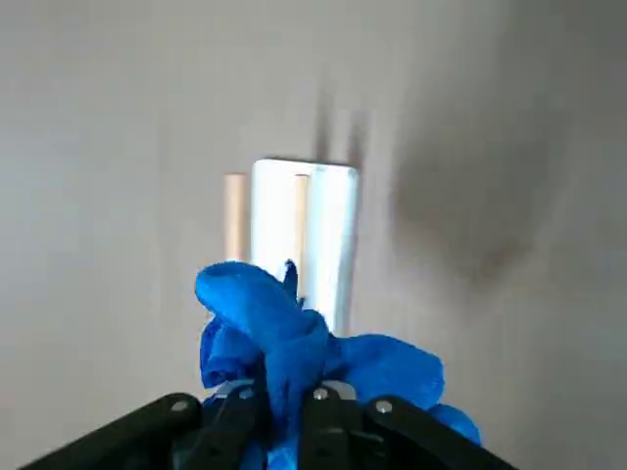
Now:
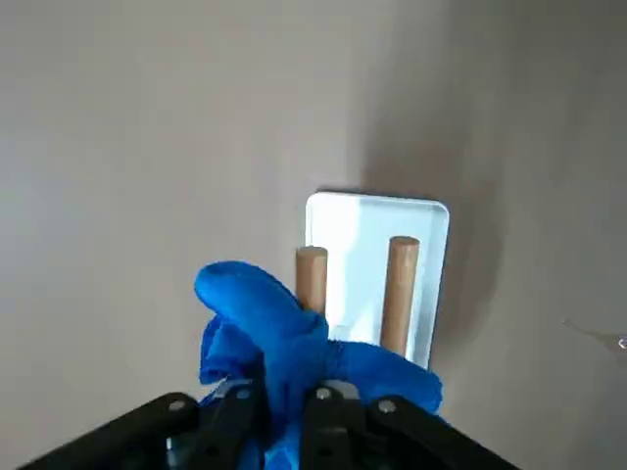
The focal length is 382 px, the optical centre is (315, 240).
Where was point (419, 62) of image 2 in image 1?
[338, 66]
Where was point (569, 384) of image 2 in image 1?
[452, 312]
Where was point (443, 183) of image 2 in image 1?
[356, 155]
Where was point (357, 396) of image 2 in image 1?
on the gripper
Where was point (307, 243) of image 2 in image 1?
[257, 201]
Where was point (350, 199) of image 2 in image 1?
[289, 166]
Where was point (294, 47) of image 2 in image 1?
[250, 52]
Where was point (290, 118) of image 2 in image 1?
[247, 105]
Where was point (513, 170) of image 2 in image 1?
[404, 145]
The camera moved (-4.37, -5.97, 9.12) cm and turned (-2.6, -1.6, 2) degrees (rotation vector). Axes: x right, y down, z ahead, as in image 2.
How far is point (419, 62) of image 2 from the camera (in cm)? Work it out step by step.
Same point in image 1: (338, 66)
Lens distortion: small
Without the rotation = (338, 66) rotated by (2.6, 1.6, -2) degrees = (343, 43)
Shift in x = 343 − 419 = -76 px
Pixels from centre = 343 − 315 = 28 px
Depth = (focal length × move right − pixels from centre × move ahead) ÷ shift = (382 × (-4.37) − 28 × 9.12) ÷ (-76) = (-1669.34 − 255.36) ÷ (-76) = -1924.7 ÷ (-76) = 25.3 cm
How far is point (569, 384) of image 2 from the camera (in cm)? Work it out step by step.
Same point in image 1: (452, 312)
Lens distortion: small
Without the rotation = (452, 312) rotated by (2.6, 1.6, -2) degrees = (465, 290)
Shift in x = 465 − 569 = -104 px
Pixels from centre = 465 − 315 = 150 px
Depth = (focal length × move right − pixels from centre × move ahead) ÷ shift = (382 × (-4.37) − 150 × 9.12) ÷ (-104) = (-1669.34 − 1368) ÷ (-104) = -3037.34 ÷ (-104) = 29.2 cm
